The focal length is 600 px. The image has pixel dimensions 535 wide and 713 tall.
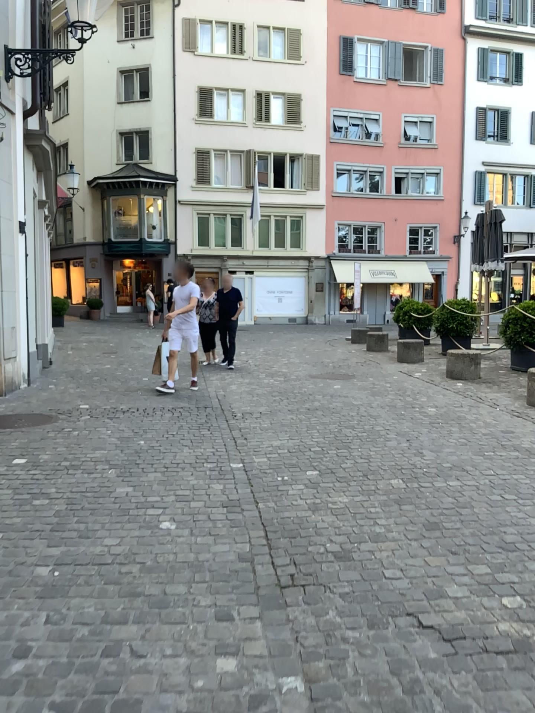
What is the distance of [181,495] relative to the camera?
3730mm

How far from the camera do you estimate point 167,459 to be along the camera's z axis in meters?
4.46

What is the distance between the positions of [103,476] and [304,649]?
227cm

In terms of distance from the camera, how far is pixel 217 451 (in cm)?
471

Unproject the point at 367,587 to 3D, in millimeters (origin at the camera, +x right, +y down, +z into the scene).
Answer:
(441, 1039, 2586)

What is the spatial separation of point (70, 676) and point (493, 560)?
1.92 metres

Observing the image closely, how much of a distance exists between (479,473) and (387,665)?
2.33 meters

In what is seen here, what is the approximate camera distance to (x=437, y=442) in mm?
4910

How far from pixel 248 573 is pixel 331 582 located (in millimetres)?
384

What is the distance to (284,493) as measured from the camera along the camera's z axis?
379cm

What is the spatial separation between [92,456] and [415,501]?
2.37 meters

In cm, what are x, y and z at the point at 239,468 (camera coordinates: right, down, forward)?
(-19, 86, 431)

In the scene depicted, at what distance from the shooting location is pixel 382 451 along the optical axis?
469 cm

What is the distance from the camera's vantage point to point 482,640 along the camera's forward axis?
2.19 meters

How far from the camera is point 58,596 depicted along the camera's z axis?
2.50m

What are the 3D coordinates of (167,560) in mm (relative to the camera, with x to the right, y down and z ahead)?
(-476, 1014, 2857)

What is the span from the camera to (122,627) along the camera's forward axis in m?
2.28
